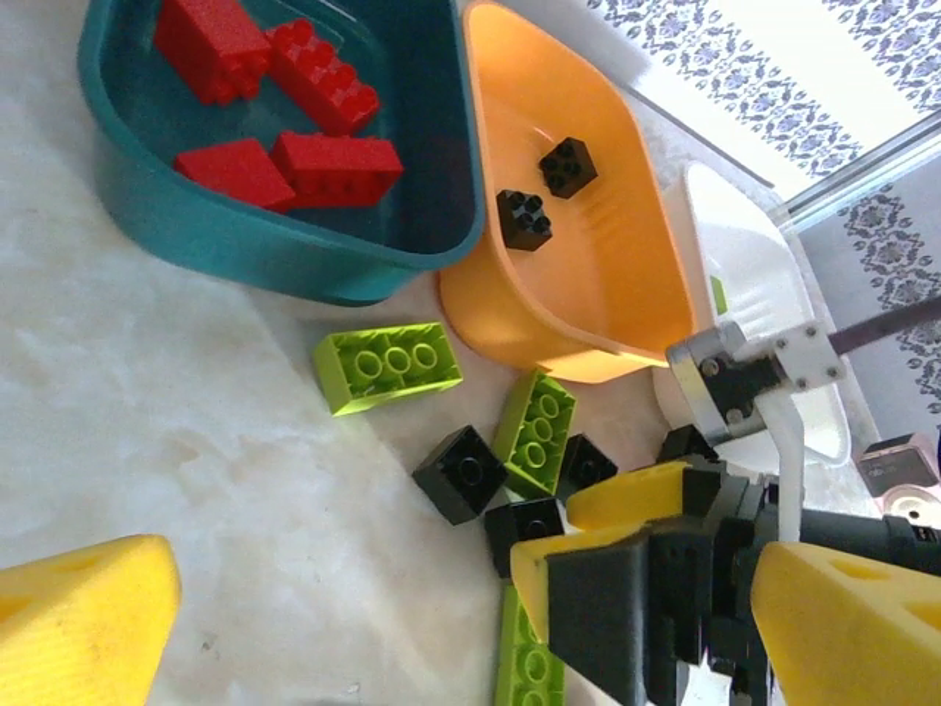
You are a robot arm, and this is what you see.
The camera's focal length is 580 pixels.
whats closer to the camera the orange plastic tray near (590, 308) or the small black plastic brick near (462, 474)
Options: the small black plastic brick | the orange plastic tray
Answer: the small black plastic brick
Jaw opening for the small black plastic brick near (462, 474)?
Options: 21 millimetres | 61 millimetres | 35 millimetres | 12 millimetres
Answer: 35 millimetres
What's the distance from my viewpoint to the small green brick near (368, 368)?
Options: 419 millimetres | 261 millimetres
Answer: 261 millimetres
Where along the depth axis is the red lego near (210, 40), counting from the camera?
Options: 1247 millimetres | 567 millimetres | 258 millimetres
Answer: 258 millimetres
